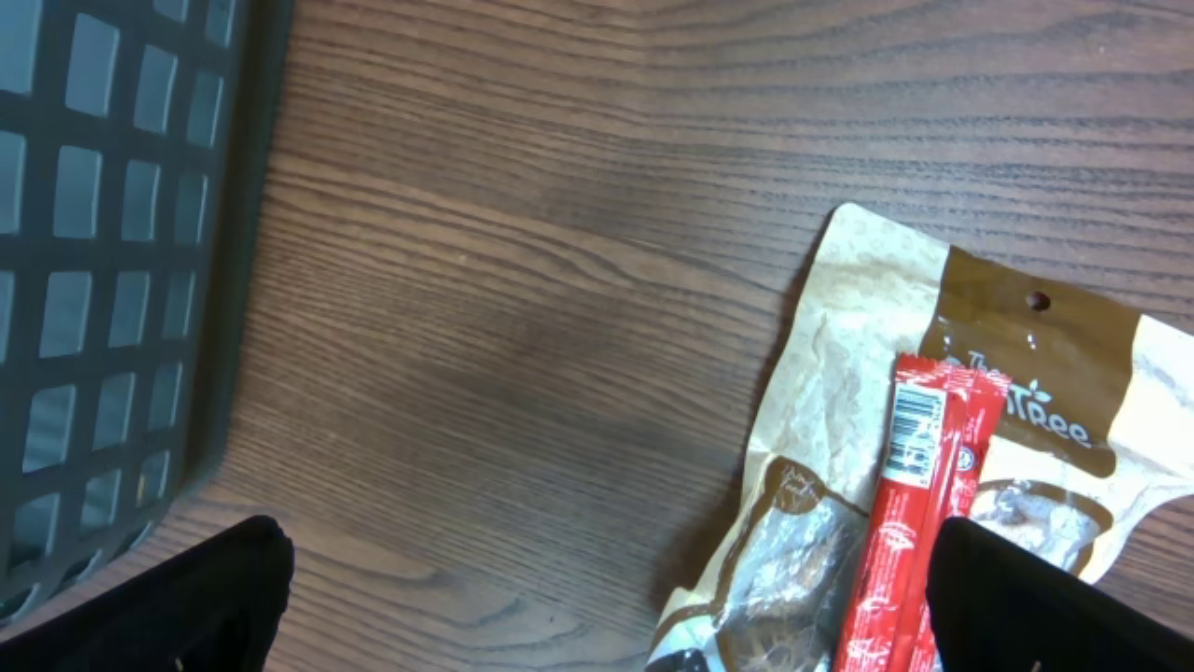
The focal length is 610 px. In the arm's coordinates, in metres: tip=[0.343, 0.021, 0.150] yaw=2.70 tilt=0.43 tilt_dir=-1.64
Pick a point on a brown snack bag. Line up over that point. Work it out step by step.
Brown snack bag: at (1088, 465)
Going straight down, the gripper lands at: (660, 398)
Offset right in the image ≈ 0.149 m
Offset up in the image ≈ -0.015 m
Image right, in the arm's axes = (cos(yaw), sin(yaw)) = (cos(2.70), sin(2.70)) = (-0.904, 0.427)
Image up, in the arm's axes = (-sin(yaw), cos(yaw)) = (-0.427, -0.904)
Move = offset right × image right + offset up × image up = 0.149 × (-0.904, 0.427) + (-0.015) × (-0.427, -0.904) = (-0.128, 0.077) m
Target = tip + move = (0.343, 0.021) + (-0.128, 0.077) = (0.215, 0.098) m
Length of the move = √((-0.128)² + 0.077²) = 0.149 m
Lined up before moving (within 0.02 m)? 0.149 ≥ 0.02, so no
